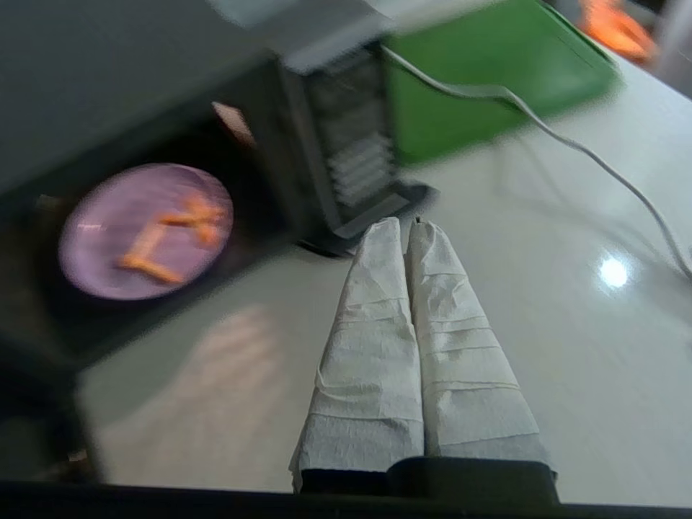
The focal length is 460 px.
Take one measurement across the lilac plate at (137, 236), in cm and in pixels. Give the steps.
Physical size ≈ 21.6 cm
Edges: (68, 278), (223, 186)
Size in the image = √((223 - 68)² + (278 - 186)²) = 180 px
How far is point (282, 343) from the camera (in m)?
0.567
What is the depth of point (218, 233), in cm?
59.1
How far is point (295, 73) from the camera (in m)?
0.388
